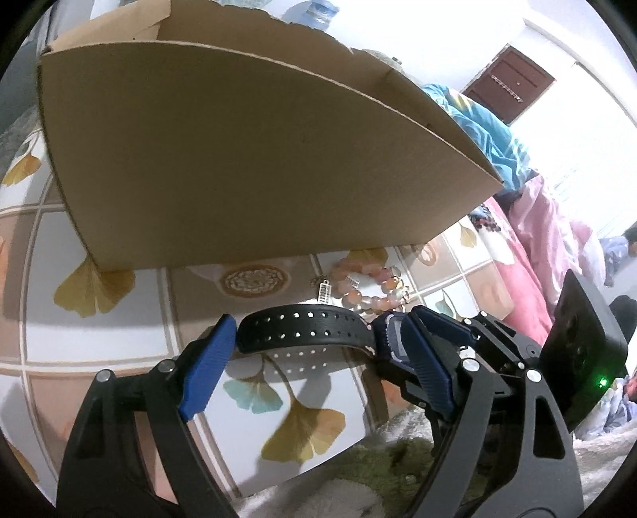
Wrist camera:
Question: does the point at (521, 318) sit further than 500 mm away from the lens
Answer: No

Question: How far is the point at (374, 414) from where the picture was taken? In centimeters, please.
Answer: Approximately 13.1 cm

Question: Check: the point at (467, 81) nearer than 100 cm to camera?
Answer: No

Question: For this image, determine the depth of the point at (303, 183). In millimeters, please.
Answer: Approximately 92 mm

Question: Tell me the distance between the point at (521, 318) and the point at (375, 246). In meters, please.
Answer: Approximately 0.316 m

